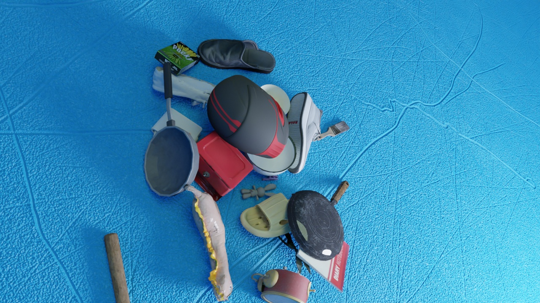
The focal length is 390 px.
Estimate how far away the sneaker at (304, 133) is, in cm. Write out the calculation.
Opposite edges: (300, 92), (300, 171)
Real span parallel to the image plane: about 24.8 cm
Apparent span = 171 - 92 = 79 px
Distance from the camera = focal length * real span / apparent span = 390 * 24.8 / 79 = 122.4 cm
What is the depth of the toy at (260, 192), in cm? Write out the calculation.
Opposite edges: (240, 192), (276, 188)
Real span parallel to the image plane: about 10.2 cm
Apparent span = sqrt((276 - 240)^2 + (192 - 188)^2) = 36 px
Distance from the camera = focal length * real span / apparent span = 390 * 10.2 / 36 = 110.5 cm
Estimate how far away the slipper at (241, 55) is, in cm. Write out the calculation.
Opposite edges: (197, 51), (274, 58)
Real span parallel to the image plane: about 25.0 cm
Apparent span = sqrt((274 - 197)^2 + (58 - 51)^2) = 77 px
Distance from the camera = focal length * real span / apparent span = 390 * 25.0 / 77 = 126.6 cm
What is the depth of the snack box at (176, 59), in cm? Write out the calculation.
Opposite edges: (154, 57), (199, 59)
Real span parallel to the image plane: about 13.2 cm
Apparent span = sqrt((199 - 154)^2 + (59 - 57)^2) = 45 px
Distance from the camera = focal length * real span / apparent span = 390 * 13.2 / 45 = 114.4 cm
